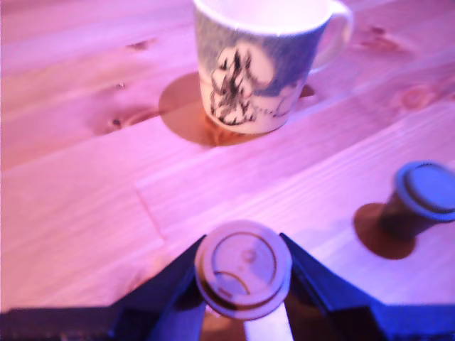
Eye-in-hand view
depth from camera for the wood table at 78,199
0.191 m
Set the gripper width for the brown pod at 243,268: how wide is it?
0.029 m
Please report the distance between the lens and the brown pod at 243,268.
0.096 m
